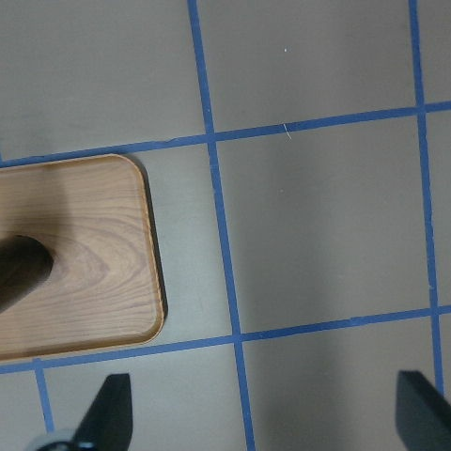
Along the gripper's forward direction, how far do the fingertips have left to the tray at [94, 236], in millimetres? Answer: 350
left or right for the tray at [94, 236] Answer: left
